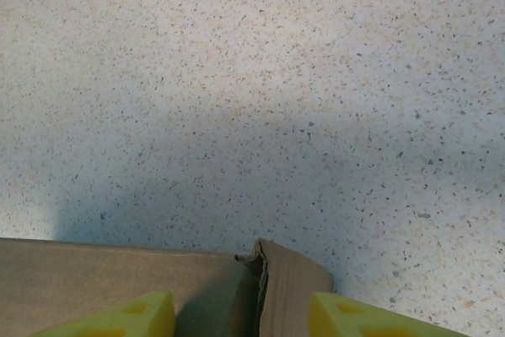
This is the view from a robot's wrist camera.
The cardboard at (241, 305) sits 2 millimeters from the gripper's fingertips.
